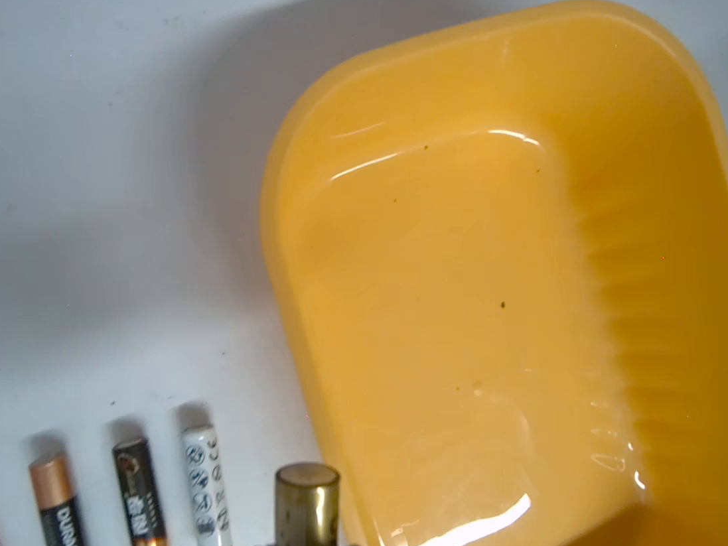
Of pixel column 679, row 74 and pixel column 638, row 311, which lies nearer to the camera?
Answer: Pixel column 679, row 74.
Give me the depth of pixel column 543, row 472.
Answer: 8.5 inches.
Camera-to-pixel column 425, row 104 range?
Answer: 7.6 inches.
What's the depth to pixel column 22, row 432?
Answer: 6.3 inches.
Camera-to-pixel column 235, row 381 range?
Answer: 7.2 inches.
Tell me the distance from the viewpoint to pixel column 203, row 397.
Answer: 7.0 inches.
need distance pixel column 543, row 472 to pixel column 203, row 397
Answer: 6.3 inches.
